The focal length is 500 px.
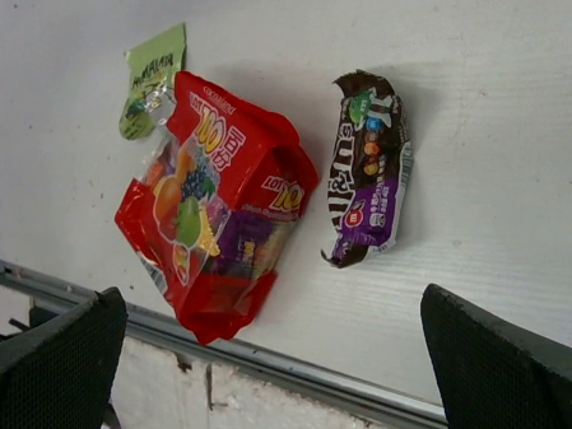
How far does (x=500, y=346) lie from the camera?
9.8cm

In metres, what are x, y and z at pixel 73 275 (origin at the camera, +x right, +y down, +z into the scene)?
(-0.255, 0.073, 0.594)

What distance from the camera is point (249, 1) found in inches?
14.97

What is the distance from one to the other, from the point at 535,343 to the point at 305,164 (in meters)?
0.236

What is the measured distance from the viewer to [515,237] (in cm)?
26.3

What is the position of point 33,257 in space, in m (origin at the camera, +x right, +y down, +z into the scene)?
(-0.341, 0.059, 0.668)

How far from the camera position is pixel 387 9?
11.99 inches

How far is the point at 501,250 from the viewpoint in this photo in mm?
268

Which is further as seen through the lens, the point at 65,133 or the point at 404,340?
the point at 65,133

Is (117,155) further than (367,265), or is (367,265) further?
(117,155)

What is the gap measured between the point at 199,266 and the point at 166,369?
168 mm

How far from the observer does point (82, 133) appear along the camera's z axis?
56.1 centimetres

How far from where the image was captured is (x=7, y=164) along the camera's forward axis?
0.712 meters

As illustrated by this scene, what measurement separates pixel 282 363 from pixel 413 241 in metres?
0.145

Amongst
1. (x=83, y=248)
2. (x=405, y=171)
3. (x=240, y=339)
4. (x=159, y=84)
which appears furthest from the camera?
(x=83, y=248)

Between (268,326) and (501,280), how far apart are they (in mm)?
181

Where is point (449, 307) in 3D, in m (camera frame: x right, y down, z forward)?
(0.040, 0.023, 0.124)

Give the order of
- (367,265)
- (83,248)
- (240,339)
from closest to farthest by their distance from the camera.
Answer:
(367,265), (240,339), (83,248)

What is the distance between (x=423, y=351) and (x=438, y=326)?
182mm

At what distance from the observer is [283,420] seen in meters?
0.364

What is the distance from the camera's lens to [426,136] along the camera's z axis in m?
0.293

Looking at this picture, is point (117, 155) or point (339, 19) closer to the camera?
point (339, 19)

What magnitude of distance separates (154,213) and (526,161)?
0.258 meters
